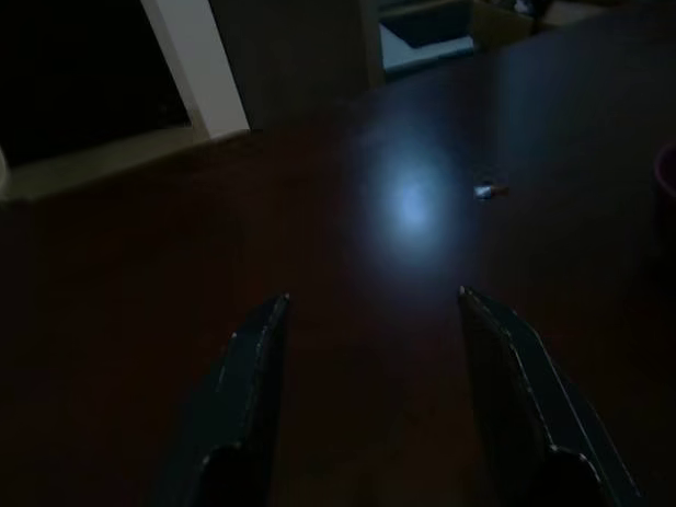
**Question:** Is the spot at pixel (526,197) more distant from the camera than 600 millimetres? Write 1 for yes and 0 for no.
**Answer:** 0

**Question:** The spot at pixel (531,467) is how far from the spot at pixel (526,197)? Tell me briefly.
**Answer:** Around 308 millimetres, point to point.

**Question:** Tell me the distance from the viewpoint to the spot at pixel (439,173). Tell me briefly.
**Answer:** Around 388 millimetres.

**Question:** Estimate the distance from the camera to the spot at pixel (531,467). Answer in a sentence.
**Answer:** The spot at pixel (531,467) sits about 68 millimetres away.

**Question:** How distant is the spot at pixel (335,194) from the spot at pixel (439,173)? Answer in a sentence.
**Answer:** It comes to 92 millimetres.

**Question:** If you measured from the camera, would the spot at pixel (335,194) or the spot at pixel (499,377) be closer? Tell me briefly.
**Answer:** The spot at pixel (499,377), it seems.

**Question:** Report the depth value at the spot at pixel (347,130). Tell me briefly.
**Answer:** 472 millimetres.

**Question:** Estimate the true distance between the spot at pixel (358,183) and the spot at pixel (347,130). Tell me briefly.
**Answer:** roughly 101 millimetres

